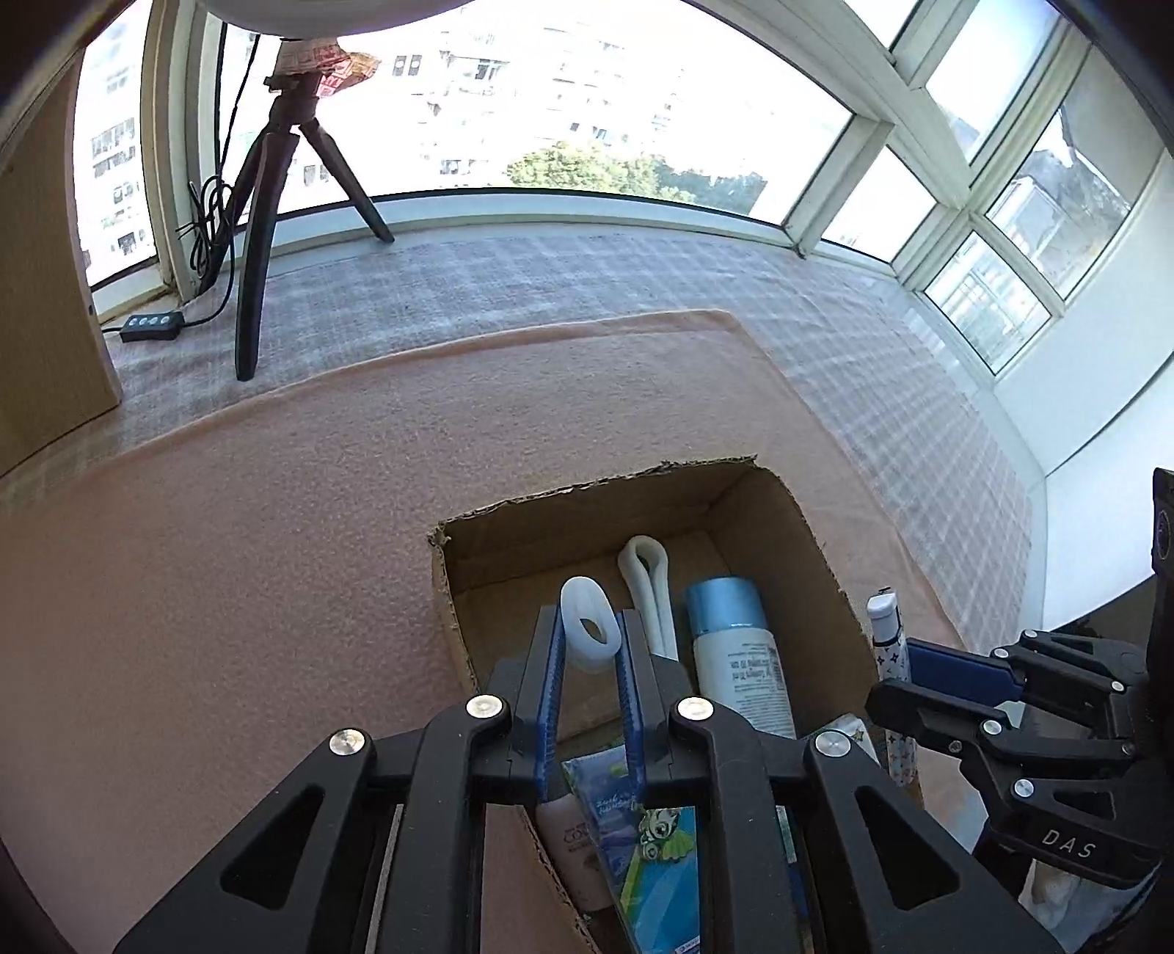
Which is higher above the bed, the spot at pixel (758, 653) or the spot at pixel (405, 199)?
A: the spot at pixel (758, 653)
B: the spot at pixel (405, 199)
A

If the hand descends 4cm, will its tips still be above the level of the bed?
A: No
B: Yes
B

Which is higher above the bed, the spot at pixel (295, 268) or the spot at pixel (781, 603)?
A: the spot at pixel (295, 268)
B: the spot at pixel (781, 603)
B

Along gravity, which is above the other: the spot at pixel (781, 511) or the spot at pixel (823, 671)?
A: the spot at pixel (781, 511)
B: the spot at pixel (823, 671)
A

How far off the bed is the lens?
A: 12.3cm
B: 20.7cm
B

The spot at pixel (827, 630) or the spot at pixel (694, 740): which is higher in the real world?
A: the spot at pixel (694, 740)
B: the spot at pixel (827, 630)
A

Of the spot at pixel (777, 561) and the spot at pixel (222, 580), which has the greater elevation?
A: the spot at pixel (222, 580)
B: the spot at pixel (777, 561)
B

